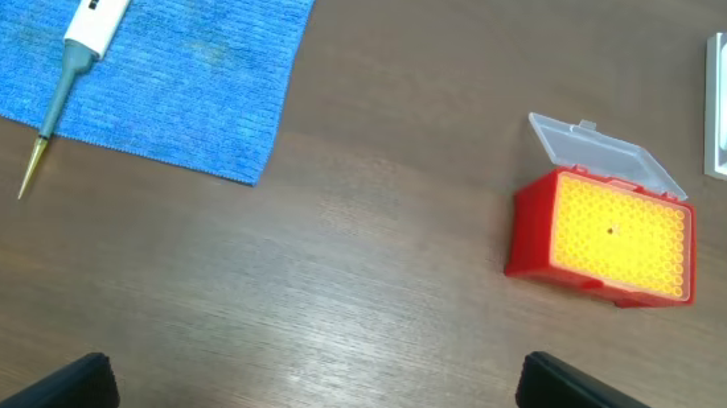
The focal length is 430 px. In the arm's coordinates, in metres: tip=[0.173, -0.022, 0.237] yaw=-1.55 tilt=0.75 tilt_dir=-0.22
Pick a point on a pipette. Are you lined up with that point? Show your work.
Pipette: at (109, 12)
Where the gripper would land if it went straight down: (256, 348)
Offset right in the image ≈ -0.140 m
Offset up in the image ≈ 0.268 m
Image right, in the arm's axes = (cos(yaw), sin(yaw)) = (cos(-1.55), sin(-1.55)) = (0.021, -1.000)
Image up, in the arm's axes = (-sin(yaw), cos(yaw)) = (1.000, 0.021)
Move = offset right × image right + offset up × image up = -0.140 × (0.021, -1.000) + 0.268 × (1.000, 0.021) = (0.265, 0.146) m
Goal = tip + move = (0.173, -0.022) + (0.265, 0.146) = (0.438, 0.124) m
Length of the move = √(0.265² + 0.146²) = 0.303 m
Lined up (within 0.02 m)? 0.303 ≥ 0.02, so no
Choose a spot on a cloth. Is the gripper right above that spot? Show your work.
Cloth: at (176, 102)
Where the gripper would land if it went straight down: (256, 348)
Offset right in the image ≈ -0.080 m
Offset up in the image ≈ 0.199 m
Image right, in the arm's axes = (cos(yaw), sin(yaw)) = (cos(-1.55), sin(-1.55)) = (0.021, -1.000)
Image up, in the arm's axes = (-sin(yaw), cos(yaw)) = (1.000, 0.021)
Move = offset right × image right + offset up × image up = -0.080 × (0.021, -1.000) + 0.199 × (1.000, 0.021) = (0.197, 0.084) m
Goal = tip + move = (0.173, -0.022) + (0.197, 0.084) = (0.370, 0.062) m
Length of the move = √(0.197² + 0.084²) = 0.214 m
Lined up (within 0.02 m)? 0.214 ≥ 0.02, so no
